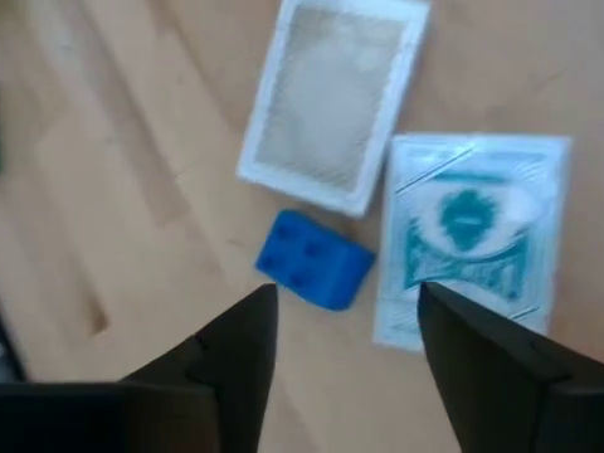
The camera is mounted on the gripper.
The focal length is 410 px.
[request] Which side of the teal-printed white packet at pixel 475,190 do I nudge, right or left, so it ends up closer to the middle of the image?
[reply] right
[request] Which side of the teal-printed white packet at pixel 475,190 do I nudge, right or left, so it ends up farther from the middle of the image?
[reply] left
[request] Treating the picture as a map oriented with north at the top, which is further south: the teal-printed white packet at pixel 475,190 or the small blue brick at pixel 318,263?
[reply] the small blue brick
